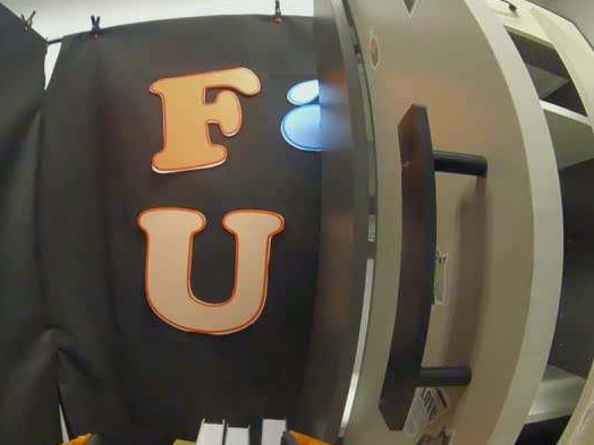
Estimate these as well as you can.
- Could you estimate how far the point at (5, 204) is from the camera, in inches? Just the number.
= 22.6
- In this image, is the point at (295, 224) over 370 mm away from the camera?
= Yes
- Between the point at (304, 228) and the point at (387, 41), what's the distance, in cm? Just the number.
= 51.8
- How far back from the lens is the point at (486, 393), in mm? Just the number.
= 110
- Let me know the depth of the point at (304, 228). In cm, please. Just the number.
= 74.9
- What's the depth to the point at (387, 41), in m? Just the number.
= 0.273
